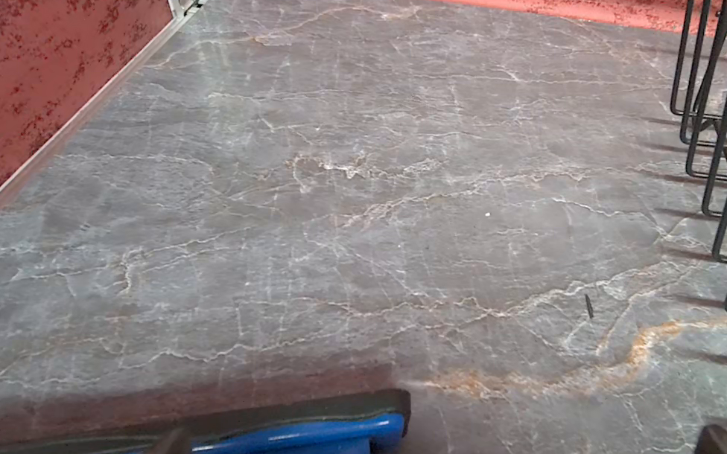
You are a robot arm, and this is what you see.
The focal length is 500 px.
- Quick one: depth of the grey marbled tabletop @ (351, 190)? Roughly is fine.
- Approximately 268 mm.
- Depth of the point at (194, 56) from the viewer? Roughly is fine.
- Approximately 351 mm.
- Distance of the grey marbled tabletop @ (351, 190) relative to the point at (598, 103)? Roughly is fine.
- Approximately 173 mm.
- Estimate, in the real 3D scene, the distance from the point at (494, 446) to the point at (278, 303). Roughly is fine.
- Approximately 103 mm.
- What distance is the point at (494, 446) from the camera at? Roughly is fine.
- Approximately 185 mm.
